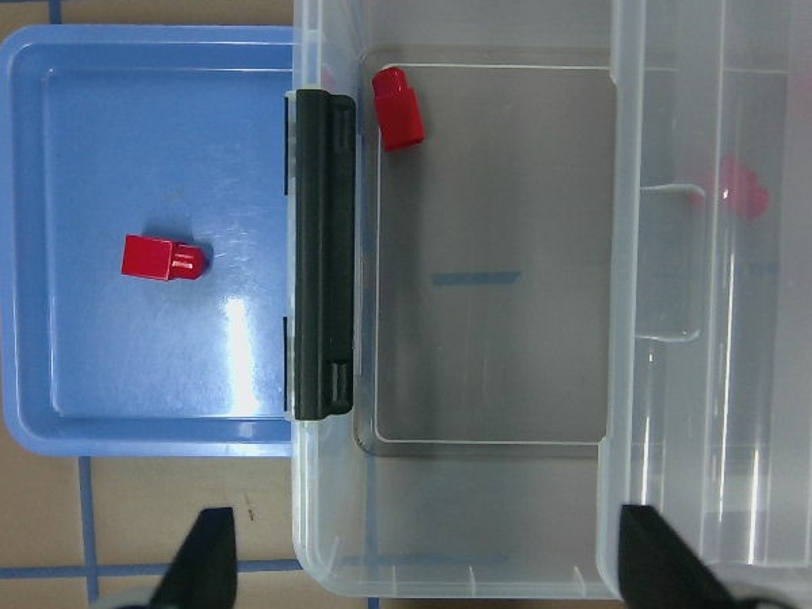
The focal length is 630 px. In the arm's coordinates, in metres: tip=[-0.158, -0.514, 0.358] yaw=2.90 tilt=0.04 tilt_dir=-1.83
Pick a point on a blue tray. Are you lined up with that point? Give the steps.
Blue tray: at (133, 129)
Where the gripper would land: (397, 328)
Offset right in the image ≈ -0.211 m
Offset up in the image ≈ 0.164 m
Image right, in the arm's axes = (cos(yaw), sin(yaw)) = (cos(2.90), sin(2.90)) = (-0.971, 0.239)
Image up, in the arm's axes = (-sin(yaw), cos(yaw)) = (-0.239, -0.971)
Move = offset right * image right + offset up * image up = -0.211 * (-0.971, 0.239) + 0.164 * (-0.239, -0.971) = (0.166, -0.210) m
Goal = tip + move = (-0.158, -0.514) + (0.166, -0.210) = (0.008, -0.724) m
Distance to move = sqrt(0.166^2 + (-0.210)^2) = 0.268 m
Lined up (within 0.02 m)? 0.268 >= 0.02, so no
